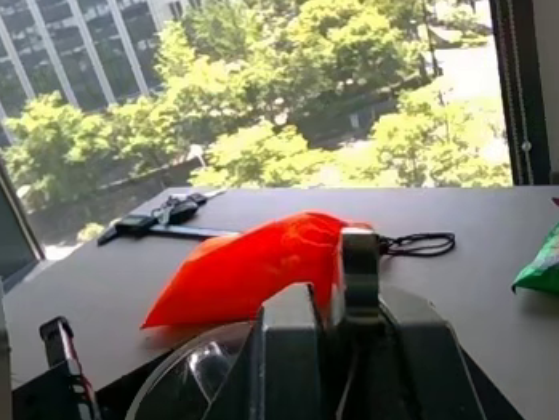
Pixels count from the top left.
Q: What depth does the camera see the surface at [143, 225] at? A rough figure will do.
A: About 82cm
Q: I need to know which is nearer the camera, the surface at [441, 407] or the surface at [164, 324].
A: The surface at [441, 407]
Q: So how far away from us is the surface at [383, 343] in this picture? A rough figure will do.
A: About 8cm
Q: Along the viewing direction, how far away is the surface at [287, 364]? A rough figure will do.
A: About 7cm
